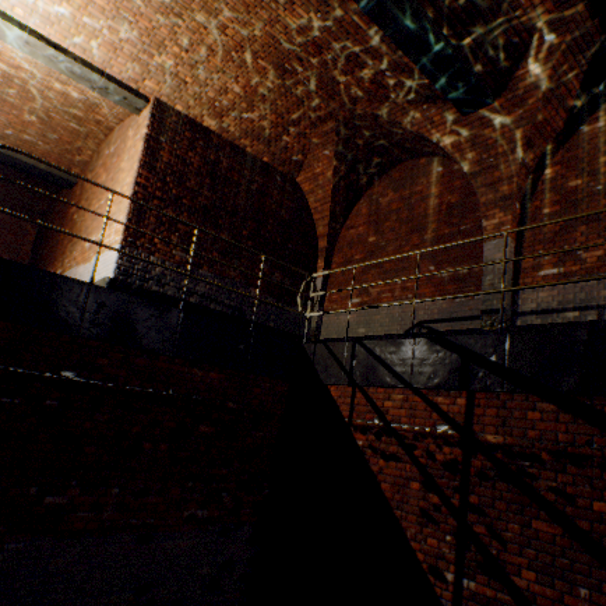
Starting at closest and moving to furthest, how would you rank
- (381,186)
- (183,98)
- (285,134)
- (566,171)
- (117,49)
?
(566,171) → (117,49) → (183,98) → (285,134) → (381,186)

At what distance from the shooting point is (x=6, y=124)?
11.1 m

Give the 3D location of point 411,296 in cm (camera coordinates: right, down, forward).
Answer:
(223, -10, 923)

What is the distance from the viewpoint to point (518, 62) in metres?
7.17

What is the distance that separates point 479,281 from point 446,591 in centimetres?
519

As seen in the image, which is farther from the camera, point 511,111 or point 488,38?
point 511,111

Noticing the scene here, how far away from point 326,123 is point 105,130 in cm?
537

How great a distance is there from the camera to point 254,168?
1047 cm

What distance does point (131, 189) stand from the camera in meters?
8.49

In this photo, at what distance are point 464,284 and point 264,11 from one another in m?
5.60

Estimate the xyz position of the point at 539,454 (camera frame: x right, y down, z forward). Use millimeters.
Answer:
(2464, 1585, 4538)

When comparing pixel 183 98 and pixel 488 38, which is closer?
pixel 488 38

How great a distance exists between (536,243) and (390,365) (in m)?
3.54

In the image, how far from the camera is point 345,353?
6.94 metres

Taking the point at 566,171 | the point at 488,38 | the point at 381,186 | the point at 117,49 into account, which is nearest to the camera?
the point at 488,38

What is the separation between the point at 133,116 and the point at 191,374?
635 centimetres

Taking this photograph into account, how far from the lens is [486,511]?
475cm

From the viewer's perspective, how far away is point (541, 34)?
22.2 feet

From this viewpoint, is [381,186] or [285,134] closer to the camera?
[285,134]

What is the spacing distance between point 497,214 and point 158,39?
6.60 m

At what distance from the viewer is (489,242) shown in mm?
8006

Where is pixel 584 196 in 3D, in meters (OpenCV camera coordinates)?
(4.48, -1.67, 7.23)

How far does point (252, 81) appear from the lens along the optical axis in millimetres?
8703
